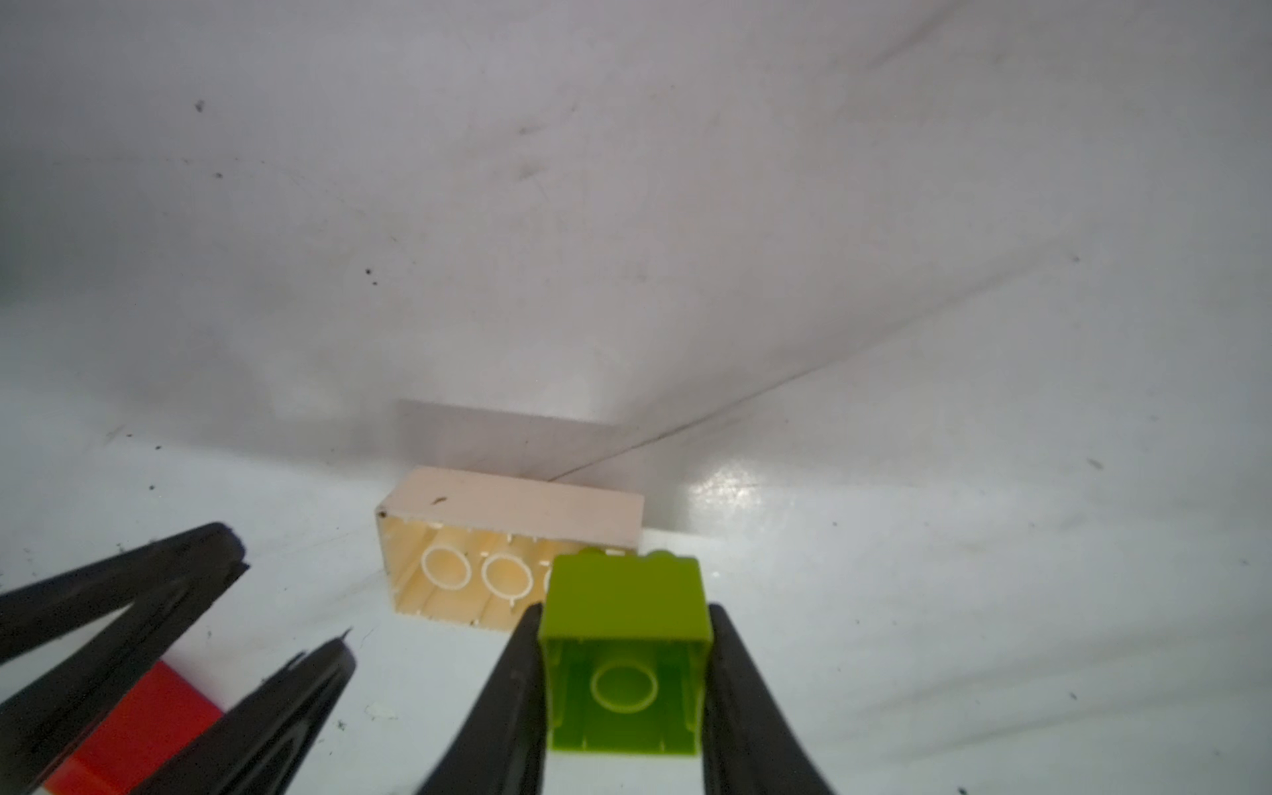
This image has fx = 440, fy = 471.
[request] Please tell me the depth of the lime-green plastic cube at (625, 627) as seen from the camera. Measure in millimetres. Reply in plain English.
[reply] From the viewpoint of this photo, the lime-green plastic cube at (625, 627) is 80 mm away.
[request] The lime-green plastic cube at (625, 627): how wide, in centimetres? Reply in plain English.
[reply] The width across the lime-green plastic cube at (625, 627) works out to 3.0 cm.
